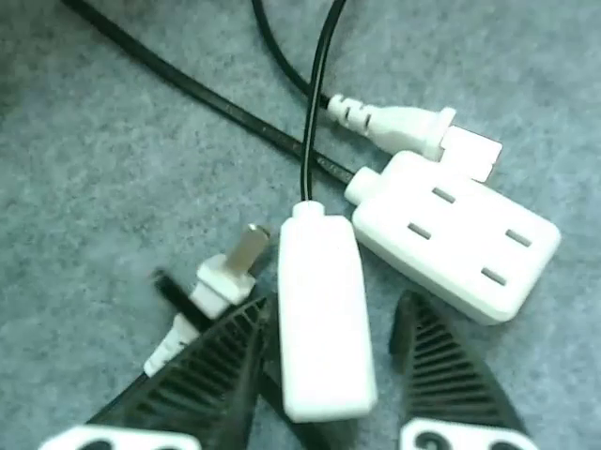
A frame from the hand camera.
(1) What is the distance between the camera and the surface at 138,57? Reply in plain English.
Solution: The camera is 0.158 meters from the surface at 138,57.
(2) For this image, is the surface at 341,166 less than 0.3 meters away from the camera? (yes/no)
Solution: yes
(3) does the surface at 48,52 sit closer to the lens than the surface at 206,263 does
(yes/no)
Solution: no
(4) nearer the camera? the surface at 500,219 or the surface at 247,114
Reply in plain English.
Solution: Should be the surface at 500,219.
